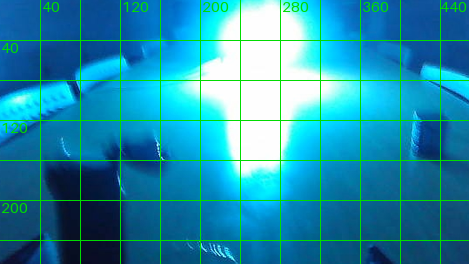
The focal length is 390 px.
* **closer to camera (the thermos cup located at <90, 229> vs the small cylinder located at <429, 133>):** the thermos cup
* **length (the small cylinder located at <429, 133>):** 4.1 in
